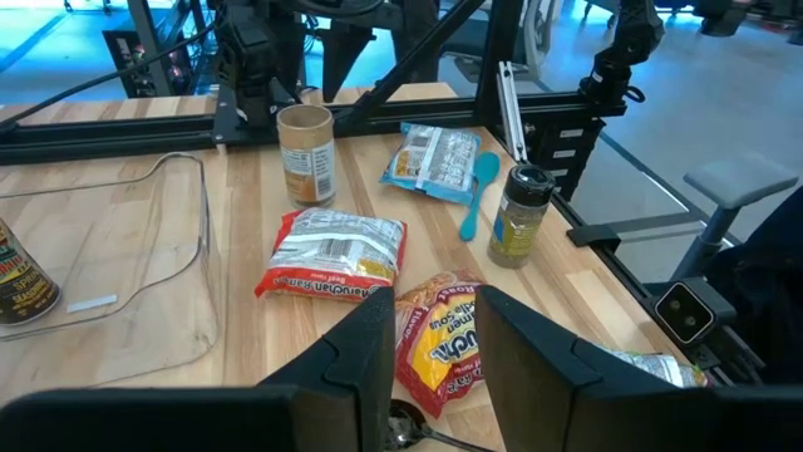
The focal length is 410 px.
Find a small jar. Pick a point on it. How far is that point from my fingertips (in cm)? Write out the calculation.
Where the fingertips would meet: at (441, 301), depth ~ 11.0 cm
Small jar: at (531, 181), depth ~ 37.8 cm
Forward = object depth - fingertip depth = 37.8 - 11.0 = 26.8 cm
Right of the fingertips ~ 10.8 cm
Down from the fingertips ~ -6.4 cm
Distance = sqrt(forward**2 + right**2 + down**2) = sqrt(26.8**2 + 10.8**2 + (-6.4)**2) = 29.6 cm
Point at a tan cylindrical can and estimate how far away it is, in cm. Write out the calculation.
Location: (305, 121)
Opposite edges: (283, 156), (334, 154)
Apparent size = sqrt((334 - 283)**2 + (156 - 154)**2) = 51 px
Physical size ~ 5.6 cm
Distance = focal length * physical size / apparent size = 410 * 5.6 / 51 = 45.0 cm
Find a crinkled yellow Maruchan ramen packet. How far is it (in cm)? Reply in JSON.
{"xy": [439, 371], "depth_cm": 29.4}
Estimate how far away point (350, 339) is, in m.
0.07
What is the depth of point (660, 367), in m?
0.31
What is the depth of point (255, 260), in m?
0.43
